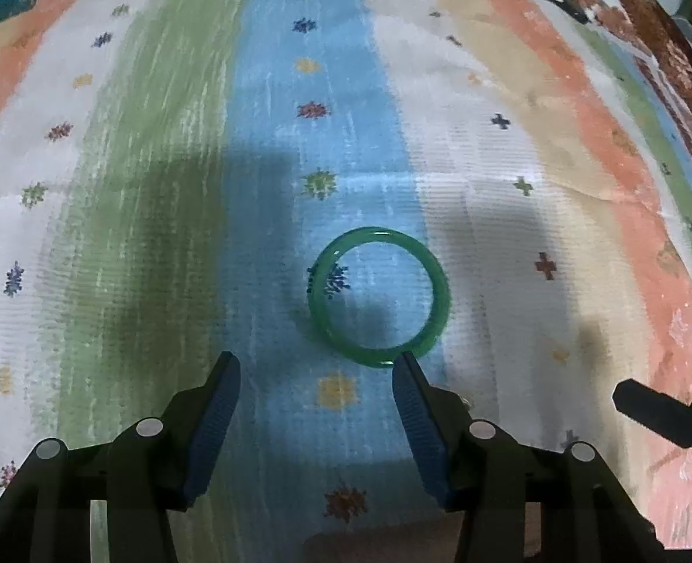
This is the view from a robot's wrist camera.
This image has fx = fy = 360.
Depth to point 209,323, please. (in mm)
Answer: 167 millimetres
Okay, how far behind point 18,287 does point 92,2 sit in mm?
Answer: 89 millimetres
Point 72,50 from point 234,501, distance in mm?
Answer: 376 millimetres
